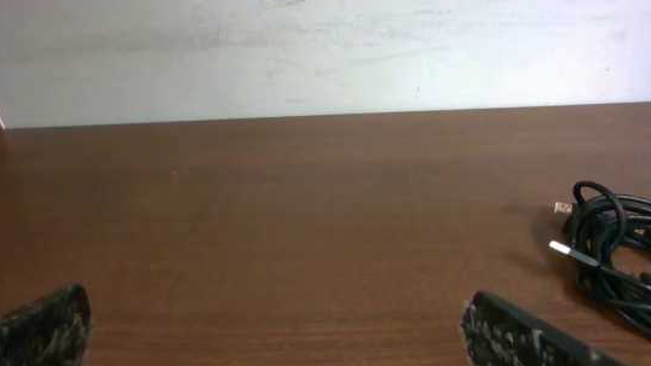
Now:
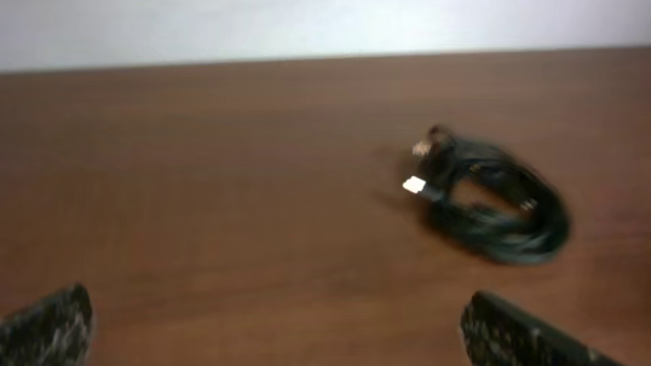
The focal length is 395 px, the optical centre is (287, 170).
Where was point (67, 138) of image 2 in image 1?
[195, 179]
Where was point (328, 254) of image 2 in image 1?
[456, 316]
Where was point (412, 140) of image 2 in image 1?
[549, 198]
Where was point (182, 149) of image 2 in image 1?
[298, 195]
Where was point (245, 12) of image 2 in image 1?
[362, 67]
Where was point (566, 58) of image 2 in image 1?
out of view
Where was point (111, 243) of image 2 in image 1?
[231, 280]
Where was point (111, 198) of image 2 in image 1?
[232, 237]
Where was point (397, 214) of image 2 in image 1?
[537, 280]
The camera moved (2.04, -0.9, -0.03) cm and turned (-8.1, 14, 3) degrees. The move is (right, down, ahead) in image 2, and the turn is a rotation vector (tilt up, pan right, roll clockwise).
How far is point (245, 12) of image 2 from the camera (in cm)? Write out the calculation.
Match in image 1: (362, 67)
Lens distortion: small
Without the rotation = (362, 67) rotated by (8.1, -14, -3) degrees = (259, 5)
Disparity in x = 259 - 245 = 14 px
Pixels from centre = 259 - 287 = -28 px
Depth = (focal length * move right - pixels from centre * move ahead) / disparity = (395 * 2.04 - (-28) * (-0.03)) / 14 = (805.8 - 0.84) / 14 = 804.96 / 14 = 57.5 cm
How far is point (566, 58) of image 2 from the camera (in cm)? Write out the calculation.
Match in image 1: out of view, so can't triangulate
Depth: about 64.5 cm
